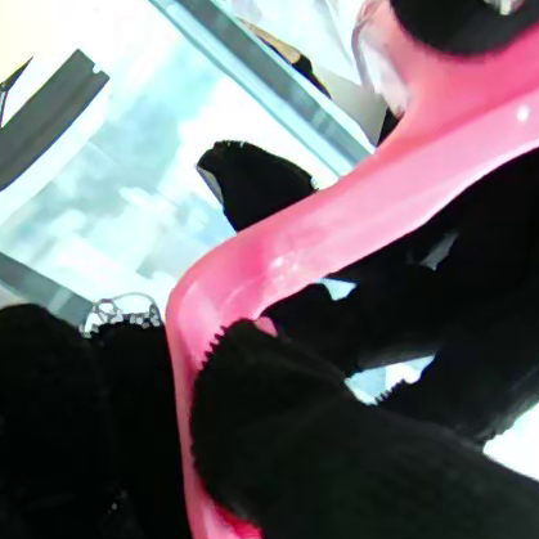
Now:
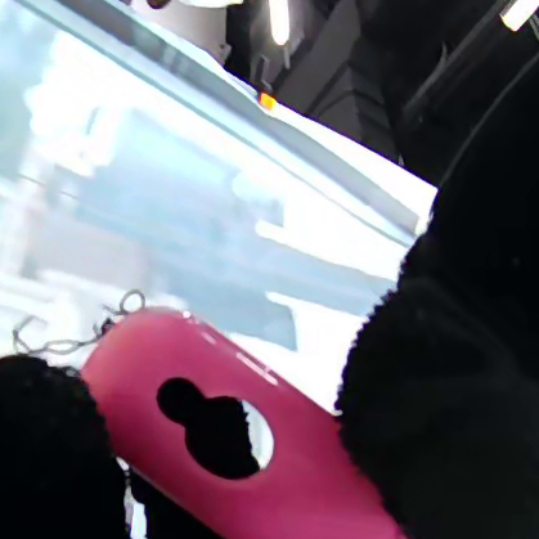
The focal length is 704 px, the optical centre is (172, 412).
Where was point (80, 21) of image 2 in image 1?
[245, 71]
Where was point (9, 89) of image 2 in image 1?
[166, 118]
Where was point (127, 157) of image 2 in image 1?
hidden
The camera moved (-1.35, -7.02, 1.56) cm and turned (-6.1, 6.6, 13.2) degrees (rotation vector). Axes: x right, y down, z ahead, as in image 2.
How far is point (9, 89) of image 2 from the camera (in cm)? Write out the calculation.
Same point in image 1: (166, 118)
Lens distortion: small
Without the rotation = (166, 118) rotated by (6.1, -6.6, -13.2) degrees = (2, 41)
Shift in y = 41 - 89 = -48 px
Pixels from centre = 41 - 412 = -371 px
Depth = (focal length * move down - pixels from centre * move ahead) / shift = (704 * (-7.02) - (-371) * 1.56) / (-48) = (-4942.08 - (-578.76)) / (-48) = -4363.32 / (-48) = 90.9 cm
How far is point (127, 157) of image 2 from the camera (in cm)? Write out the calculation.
Same point in image 1: hidden, so can't triangulate
Estimated depth: about 92.9 cm
